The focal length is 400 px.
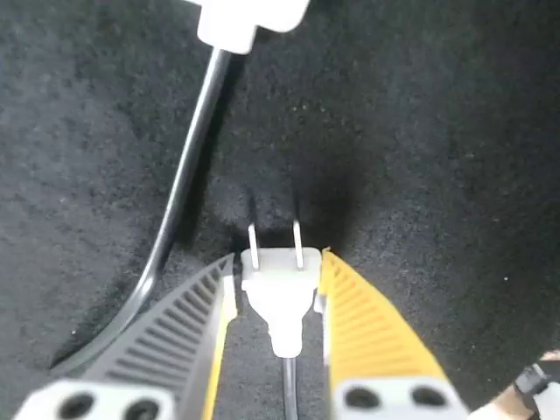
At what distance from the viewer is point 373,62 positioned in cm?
9.9

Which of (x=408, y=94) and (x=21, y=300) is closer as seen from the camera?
(x=408, y=94)

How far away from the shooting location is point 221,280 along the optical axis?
0.108 metres

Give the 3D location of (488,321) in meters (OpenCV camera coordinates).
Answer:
(0.074, 0.040, 0.136)

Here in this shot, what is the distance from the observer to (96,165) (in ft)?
0.358

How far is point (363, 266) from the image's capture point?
4.95 inches

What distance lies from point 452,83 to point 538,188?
43mm

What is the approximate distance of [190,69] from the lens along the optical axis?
98mm

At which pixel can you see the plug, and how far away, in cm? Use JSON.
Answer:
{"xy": [277, 294], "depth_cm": 11.2}

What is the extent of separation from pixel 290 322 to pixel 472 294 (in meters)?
0.063

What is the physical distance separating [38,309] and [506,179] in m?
0.149

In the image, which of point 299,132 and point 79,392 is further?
point 299,132

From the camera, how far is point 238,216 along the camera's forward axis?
117 millimetres

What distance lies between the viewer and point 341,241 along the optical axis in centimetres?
12.1

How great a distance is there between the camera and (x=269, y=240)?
0.395ft

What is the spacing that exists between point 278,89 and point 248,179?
2.6 centimetres

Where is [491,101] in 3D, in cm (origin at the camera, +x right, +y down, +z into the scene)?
(5.7, -2.7, 10.4)

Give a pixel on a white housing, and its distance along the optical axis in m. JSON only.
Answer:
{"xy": [251, 20], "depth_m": 0.084}
